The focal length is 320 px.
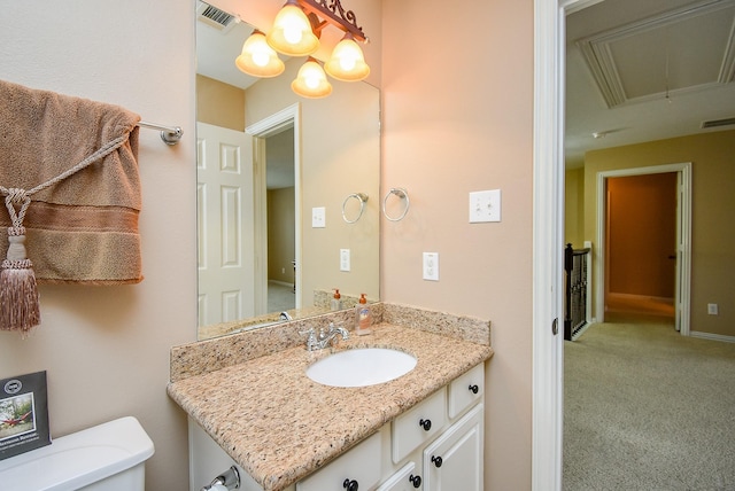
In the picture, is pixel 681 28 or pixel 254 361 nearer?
pixel 254 361

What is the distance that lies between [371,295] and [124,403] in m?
1.01

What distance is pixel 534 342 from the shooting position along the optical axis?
3.75 ft

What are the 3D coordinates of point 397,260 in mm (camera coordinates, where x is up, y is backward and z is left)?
(-75, -1551, -147)

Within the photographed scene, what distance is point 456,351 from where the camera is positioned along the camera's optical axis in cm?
117

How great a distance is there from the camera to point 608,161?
4508mm

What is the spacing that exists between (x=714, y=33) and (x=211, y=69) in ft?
9.56

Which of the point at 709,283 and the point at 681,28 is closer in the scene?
the point at 681,28

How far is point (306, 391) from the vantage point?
87 cm

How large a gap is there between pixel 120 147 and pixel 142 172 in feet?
0.35

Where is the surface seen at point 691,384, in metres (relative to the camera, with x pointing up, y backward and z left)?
(-1.15, -2.65, -2.67)

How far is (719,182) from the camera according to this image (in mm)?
3721

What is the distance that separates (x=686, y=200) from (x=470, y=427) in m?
4.61

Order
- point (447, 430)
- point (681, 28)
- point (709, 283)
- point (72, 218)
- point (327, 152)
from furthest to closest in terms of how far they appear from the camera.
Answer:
1. point (709, 283)
2. point (681, 28)
3. point (327, 152)
4. point (447, 430)
5. point (72, 218)

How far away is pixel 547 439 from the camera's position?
113 cm

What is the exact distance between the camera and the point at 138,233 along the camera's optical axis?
2.70 ft

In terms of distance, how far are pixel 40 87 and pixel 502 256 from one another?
142 centimetres

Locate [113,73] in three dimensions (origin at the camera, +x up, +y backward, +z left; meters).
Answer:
(0.45, -0.85, 0.67)

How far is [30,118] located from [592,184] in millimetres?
5623

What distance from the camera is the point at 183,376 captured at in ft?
3.10

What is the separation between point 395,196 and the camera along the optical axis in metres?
1.56

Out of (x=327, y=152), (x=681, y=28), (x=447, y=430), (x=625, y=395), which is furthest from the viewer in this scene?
(x=625, y=395)

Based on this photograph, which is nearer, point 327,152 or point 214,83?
point 214,83
